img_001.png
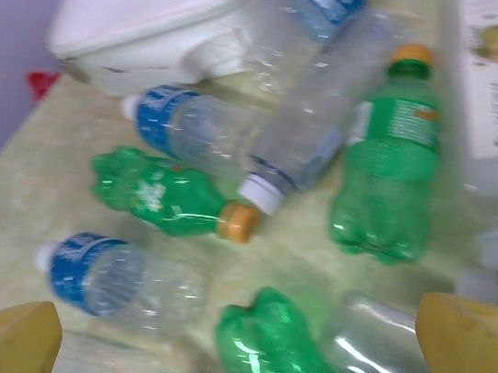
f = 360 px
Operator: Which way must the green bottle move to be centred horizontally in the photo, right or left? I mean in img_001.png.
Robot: Right.
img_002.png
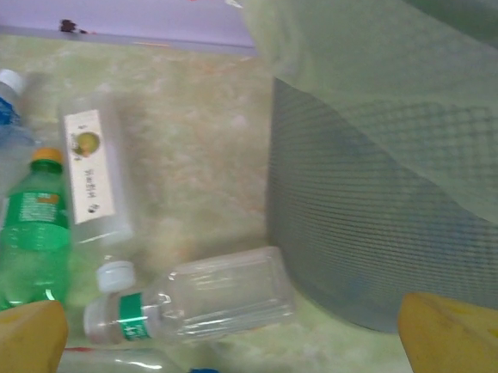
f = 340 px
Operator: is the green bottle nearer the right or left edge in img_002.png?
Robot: Left.
